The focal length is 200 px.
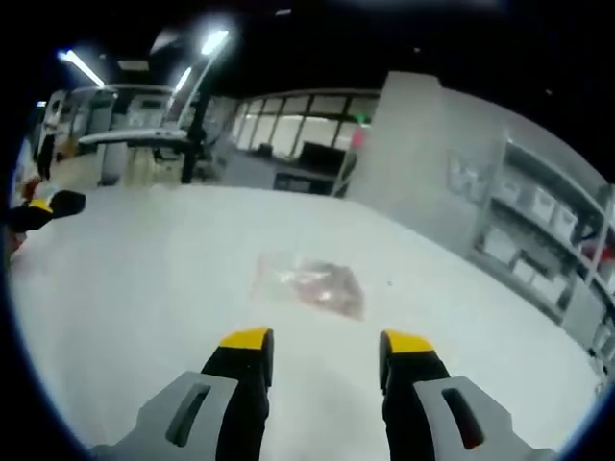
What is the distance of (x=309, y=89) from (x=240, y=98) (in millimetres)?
2227

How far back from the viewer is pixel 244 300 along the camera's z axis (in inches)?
7.20

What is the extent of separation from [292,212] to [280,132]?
4.362m

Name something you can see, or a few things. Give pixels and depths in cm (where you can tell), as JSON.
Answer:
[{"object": "table", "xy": [135, 279]}, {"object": "shared bag", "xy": [311, 282], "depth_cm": 25.0}]

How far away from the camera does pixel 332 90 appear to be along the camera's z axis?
317.2 centimetres

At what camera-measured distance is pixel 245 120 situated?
4.582 meters

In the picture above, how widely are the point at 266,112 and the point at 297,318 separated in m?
5.285

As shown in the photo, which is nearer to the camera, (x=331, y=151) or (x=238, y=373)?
(x=238, y=373)

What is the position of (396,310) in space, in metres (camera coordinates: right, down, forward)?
(0.102, 0.097, 0.247)

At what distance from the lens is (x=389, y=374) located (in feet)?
0.221

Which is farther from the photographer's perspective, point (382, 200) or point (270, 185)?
point (382, 200)

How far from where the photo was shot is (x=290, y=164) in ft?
7.569

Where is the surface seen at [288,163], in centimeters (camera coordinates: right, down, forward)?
(-37.5, -88.5, 229.9)

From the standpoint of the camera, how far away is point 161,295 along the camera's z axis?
0.140 meters

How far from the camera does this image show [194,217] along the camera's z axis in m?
0.296

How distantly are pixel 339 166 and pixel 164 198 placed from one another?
2637 mm

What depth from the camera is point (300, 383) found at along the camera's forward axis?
0.122m

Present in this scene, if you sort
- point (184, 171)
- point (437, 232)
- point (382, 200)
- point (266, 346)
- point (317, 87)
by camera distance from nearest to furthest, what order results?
point (266, 346) → point (184, 171) → point (437, 232) → point (382, 200) → point (317, 87)
